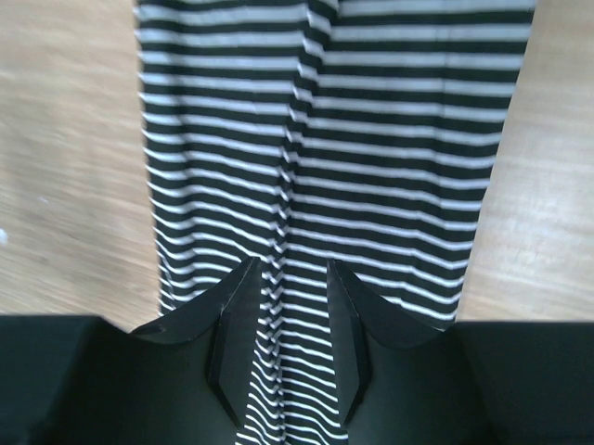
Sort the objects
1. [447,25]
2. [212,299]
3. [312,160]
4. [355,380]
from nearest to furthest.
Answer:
[355,380] → [212,299] → [447,25] → [312,160]

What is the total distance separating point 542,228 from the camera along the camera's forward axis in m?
0.16

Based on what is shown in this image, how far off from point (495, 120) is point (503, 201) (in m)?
0.04

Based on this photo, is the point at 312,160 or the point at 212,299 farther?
the point at 312,160

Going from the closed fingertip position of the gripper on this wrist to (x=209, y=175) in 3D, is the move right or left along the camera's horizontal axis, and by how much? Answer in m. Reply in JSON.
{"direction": "left", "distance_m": 0.044}

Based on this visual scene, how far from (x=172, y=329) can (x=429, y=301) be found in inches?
5.57

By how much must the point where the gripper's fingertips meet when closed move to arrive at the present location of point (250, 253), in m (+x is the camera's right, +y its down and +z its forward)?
(-0.024, -0.001, 0.051)

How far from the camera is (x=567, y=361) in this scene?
0.104ft

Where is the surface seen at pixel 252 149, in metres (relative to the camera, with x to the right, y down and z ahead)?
(-0.022, -0.035, 0.177)

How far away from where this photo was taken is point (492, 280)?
17.3 cm

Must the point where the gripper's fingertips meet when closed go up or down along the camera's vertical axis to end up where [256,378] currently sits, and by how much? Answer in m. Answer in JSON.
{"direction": "down", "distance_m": 0.081}

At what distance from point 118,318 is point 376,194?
0.23 metres

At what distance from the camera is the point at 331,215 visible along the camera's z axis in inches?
7.21

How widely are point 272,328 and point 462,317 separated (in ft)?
0.34

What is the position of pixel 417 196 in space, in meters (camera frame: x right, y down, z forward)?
(0.054, -0.012, 0.165)

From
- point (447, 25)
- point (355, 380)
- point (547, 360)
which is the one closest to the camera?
point (547, 360)

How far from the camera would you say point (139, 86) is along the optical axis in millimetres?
203

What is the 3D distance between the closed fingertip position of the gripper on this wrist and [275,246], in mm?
44

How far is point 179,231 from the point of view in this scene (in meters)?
0.21

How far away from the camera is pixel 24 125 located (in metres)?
0.24

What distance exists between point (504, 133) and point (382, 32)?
6.5cm

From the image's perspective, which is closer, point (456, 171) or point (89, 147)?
point (456, 171)

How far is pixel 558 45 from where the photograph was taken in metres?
0.14

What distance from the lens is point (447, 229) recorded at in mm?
161

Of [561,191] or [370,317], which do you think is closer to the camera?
[370,317]

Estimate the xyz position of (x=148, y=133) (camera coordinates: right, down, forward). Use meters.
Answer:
(-0.079, -0.047, 0.190)
